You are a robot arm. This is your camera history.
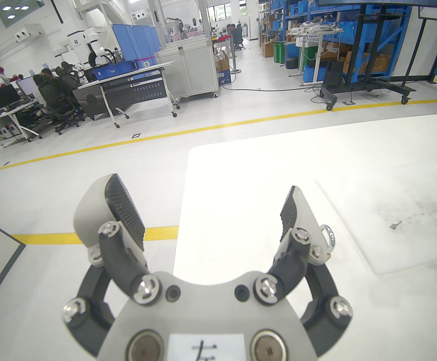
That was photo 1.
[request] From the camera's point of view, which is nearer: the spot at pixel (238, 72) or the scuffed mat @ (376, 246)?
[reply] the scuffed mat @ (376, 246)
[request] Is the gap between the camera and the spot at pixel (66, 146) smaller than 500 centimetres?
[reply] yes
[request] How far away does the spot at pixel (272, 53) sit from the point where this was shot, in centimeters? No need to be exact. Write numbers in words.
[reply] five hundred eight centimetres
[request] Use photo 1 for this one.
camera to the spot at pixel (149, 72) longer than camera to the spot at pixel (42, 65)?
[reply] no
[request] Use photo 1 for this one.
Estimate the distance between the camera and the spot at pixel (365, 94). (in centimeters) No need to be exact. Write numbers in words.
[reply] two hundred eight centimetres
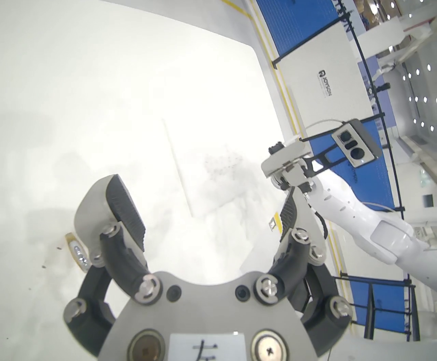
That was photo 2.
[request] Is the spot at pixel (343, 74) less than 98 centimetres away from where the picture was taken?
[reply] no
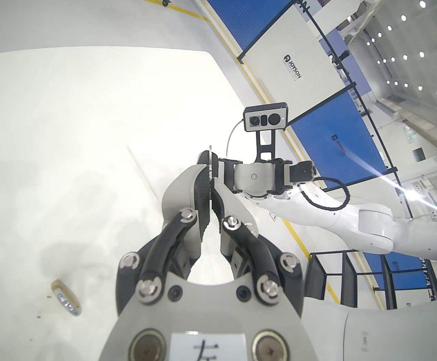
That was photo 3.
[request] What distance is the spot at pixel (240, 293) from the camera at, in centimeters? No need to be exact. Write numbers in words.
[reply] six centimetres
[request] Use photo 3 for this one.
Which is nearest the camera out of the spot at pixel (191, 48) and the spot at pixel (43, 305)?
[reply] the spot at pixel (43, 305)
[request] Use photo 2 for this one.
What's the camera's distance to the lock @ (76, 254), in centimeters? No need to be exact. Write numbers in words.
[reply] fifteen centimetres
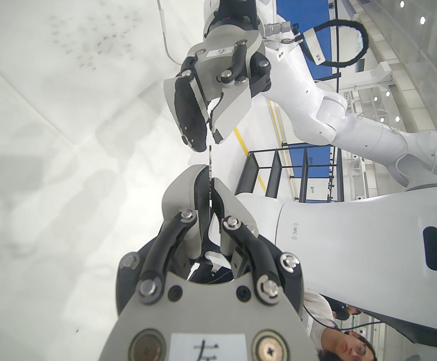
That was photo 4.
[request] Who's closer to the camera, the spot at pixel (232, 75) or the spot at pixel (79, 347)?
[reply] the spot at pixel (232, 75)
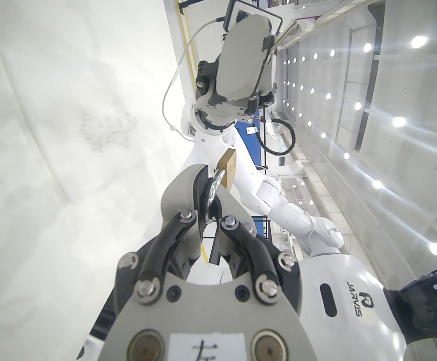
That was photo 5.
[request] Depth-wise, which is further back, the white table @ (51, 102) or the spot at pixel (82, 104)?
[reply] the spot at pixel (82, 104)
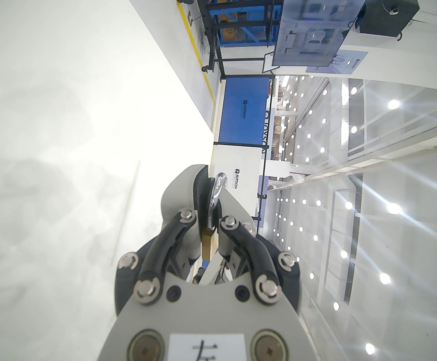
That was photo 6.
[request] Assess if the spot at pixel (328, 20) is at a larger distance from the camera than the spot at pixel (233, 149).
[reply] no
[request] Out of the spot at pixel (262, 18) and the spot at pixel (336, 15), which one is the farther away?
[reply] the spot at pixel (262, 18)
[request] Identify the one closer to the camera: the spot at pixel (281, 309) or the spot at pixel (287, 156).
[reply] the spot at pixel (281, 309)
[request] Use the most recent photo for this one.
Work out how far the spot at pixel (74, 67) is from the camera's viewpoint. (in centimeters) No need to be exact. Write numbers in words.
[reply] seventeen centimetres
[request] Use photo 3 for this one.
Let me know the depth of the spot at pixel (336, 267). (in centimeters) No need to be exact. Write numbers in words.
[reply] two hundred sixty centimetres
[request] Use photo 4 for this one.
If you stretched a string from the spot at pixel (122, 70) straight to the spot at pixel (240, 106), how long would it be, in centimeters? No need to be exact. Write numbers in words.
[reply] twenty centimetres
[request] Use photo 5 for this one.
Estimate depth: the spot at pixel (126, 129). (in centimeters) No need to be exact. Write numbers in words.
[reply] thirty-four centimetres
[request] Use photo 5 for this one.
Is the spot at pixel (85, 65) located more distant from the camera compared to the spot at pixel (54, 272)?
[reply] yes
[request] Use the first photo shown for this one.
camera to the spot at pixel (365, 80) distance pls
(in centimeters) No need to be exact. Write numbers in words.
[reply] one hundred ninety-nine centimetres
